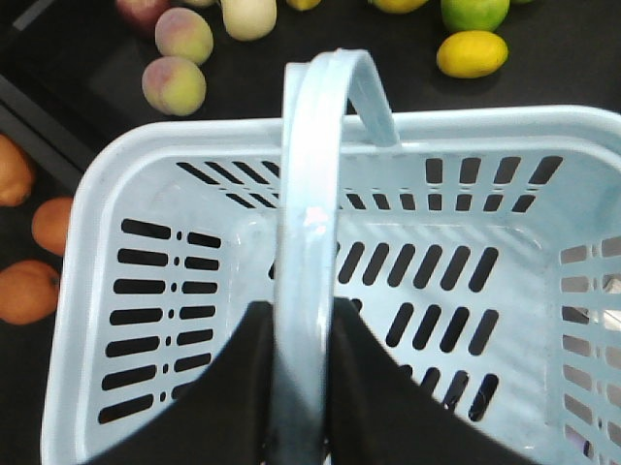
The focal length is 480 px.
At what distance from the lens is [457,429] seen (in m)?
0.068

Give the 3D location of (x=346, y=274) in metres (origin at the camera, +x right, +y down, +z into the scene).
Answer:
(0.034, 0.046, 0.353)

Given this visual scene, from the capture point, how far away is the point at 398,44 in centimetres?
64.1

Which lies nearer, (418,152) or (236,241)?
(418,152)

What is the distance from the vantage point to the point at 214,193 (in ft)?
1.037

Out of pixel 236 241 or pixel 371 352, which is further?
pixel 236 241

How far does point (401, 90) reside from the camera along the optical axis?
618 mm

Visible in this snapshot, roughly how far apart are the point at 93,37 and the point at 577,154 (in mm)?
729

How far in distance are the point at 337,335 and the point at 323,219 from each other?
2.6 cm

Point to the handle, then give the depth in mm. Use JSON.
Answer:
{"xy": [310, 194], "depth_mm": 111}

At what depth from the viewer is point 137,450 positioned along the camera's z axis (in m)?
0.061

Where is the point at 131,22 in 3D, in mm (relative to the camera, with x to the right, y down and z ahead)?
(-233, -262, 668)

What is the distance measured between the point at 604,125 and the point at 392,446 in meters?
0.172

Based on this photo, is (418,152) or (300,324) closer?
(300,324)

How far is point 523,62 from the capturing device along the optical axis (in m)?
0.604

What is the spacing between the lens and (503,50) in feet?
1.865

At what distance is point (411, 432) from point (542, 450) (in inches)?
10.95

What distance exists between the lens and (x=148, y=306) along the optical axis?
0.921 ft
